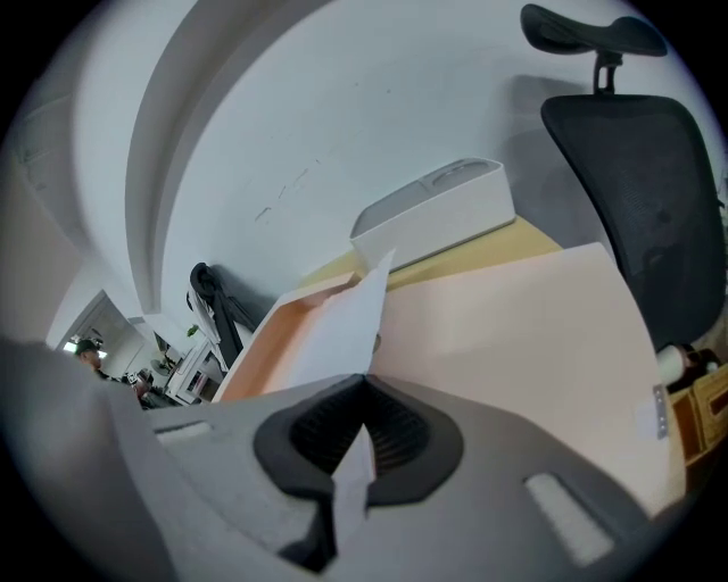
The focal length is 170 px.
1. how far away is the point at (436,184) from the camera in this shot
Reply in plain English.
The range from the camera to the point at (436,184) is 0.254 m.
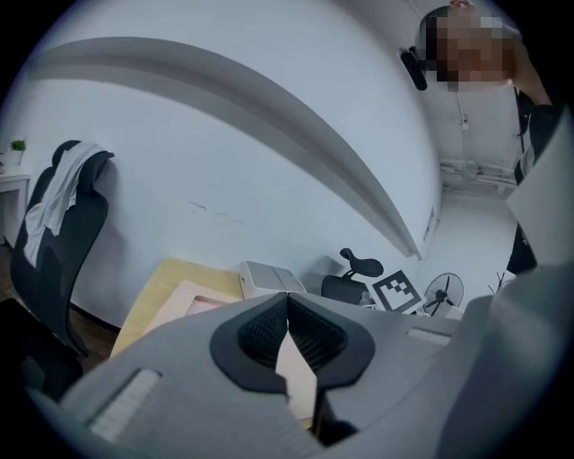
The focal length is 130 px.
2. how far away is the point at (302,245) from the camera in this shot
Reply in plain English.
The range from the camera to the point at (302,245) is 0.769 m.
